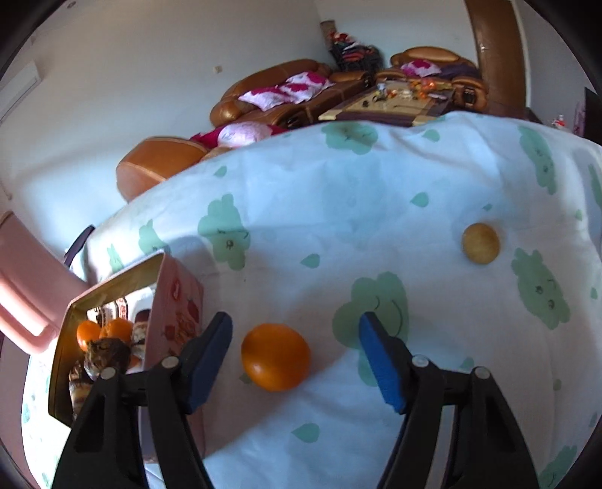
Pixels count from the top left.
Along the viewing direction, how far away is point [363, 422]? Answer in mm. It's 89 mm away.
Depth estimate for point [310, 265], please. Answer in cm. It's roughly 16.4 cm from the lens.
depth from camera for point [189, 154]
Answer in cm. Around 94.8 cm.
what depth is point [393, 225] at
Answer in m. Estimated at 0.150 m.
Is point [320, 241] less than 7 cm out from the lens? nope
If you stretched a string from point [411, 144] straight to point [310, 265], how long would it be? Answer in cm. It comes to 11.4 cm.
